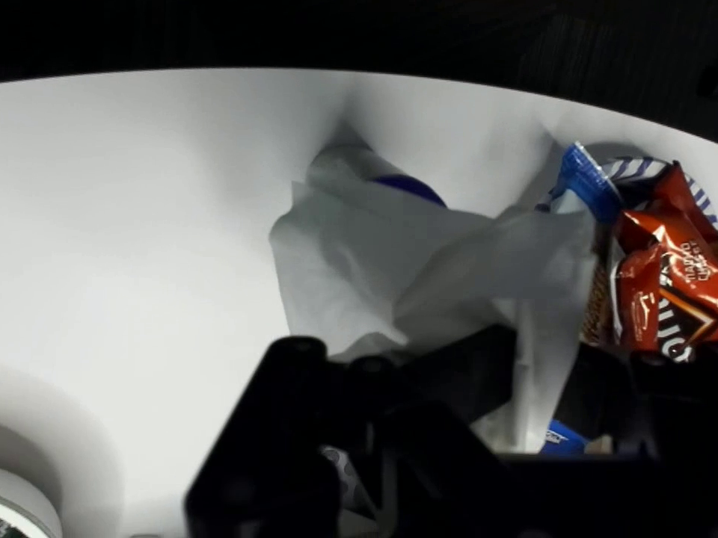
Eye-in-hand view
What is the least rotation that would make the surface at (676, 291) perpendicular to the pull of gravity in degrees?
11
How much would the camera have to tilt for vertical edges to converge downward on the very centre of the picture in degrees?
21
